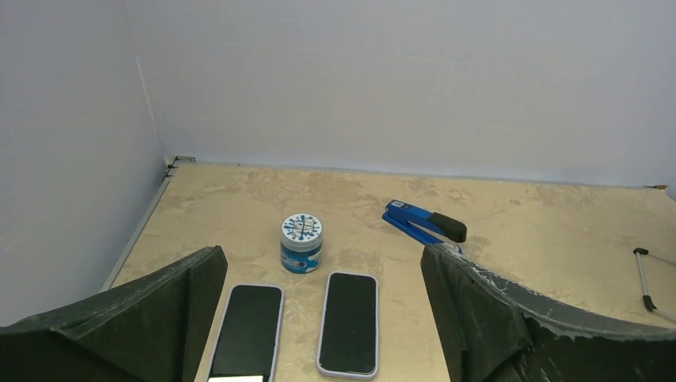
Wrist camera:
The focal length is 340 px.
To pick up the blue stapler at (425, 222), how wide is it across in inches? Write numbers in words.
two inches
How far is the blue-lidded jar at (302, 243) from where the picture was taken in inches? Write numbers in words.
nineteen inches
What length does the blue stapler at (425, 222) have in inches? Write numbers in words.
six inches
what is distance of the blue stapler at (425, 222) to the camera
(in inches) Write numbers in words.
twenty-three inches
